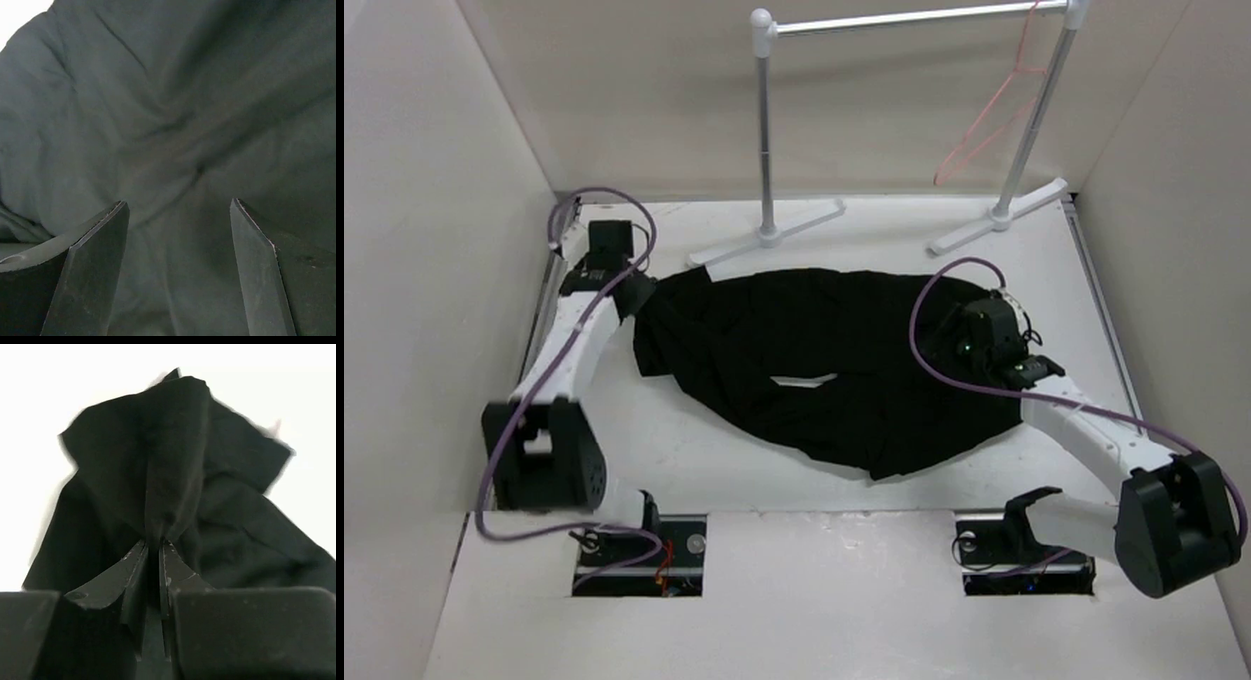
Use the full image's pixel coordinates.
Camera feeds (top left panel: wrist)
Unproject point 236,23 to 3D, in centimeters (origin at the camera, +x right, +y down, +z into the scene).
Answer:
(4.9, -10.2, 19.2)

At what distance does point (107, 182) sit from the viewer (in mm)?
312

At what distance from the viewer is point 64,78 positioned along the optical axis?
0.321 meters

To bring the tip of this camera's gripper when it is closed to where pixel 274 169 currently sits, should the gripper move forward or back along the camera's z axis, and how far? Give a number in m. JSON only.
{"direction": "forward", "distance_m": 0.050}

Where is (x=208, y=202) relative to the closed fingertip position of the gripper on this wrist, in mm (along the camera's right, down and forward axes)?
(29, 10, 90)

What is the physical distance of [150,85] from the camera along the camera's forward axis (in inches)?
9.89

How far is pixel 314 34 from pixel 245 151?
0.294 ft

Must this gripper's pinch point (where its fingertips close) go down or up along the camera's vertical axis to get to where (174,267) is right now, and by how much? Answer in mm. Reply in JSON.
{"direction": "down", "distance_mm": 77}

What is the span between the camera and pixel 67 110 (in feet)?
1.083

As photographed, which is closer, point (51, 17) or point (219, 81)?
point (219, 81)

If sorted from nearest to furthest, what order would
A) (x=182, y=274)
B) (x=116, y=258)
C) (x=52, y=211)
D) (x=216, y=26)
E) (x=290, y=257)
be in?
(x=290, y=257)
(x=116, y=258)
(x=216, y=26)
(x=182, y=274)
(x=52, y=211)

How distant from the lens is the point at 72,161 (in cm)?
34.1

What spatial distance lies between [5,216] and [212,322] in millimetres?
346

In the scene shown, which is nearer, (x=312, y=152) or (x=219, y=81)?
(x=312, y=152)

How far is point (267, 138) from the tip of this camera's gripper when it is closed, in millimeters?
93

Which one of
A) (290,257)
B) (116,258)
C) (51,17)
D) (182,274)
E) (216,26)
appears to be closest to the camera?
(290,257)

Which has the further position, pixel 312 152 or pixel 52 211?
pixel 52 211

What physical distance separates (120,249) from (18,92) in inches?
13.26

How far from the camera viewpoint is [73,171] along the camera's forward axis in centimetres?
34.4

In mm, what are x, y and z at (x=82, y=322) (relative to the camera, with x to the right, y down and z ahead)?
(-27, 49, 88)

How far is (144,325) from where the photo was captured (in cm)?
30.8

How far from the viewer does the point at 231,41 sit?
198 mm

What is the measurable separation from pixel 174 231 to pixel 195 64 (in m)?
0.152

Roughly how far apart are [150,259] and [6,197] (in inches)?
11.00

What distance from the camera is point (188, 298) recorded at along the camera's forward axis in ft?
0.864

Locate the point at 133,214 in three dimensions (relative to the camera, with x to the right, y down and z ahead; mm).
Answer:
(-36, 49, 293)
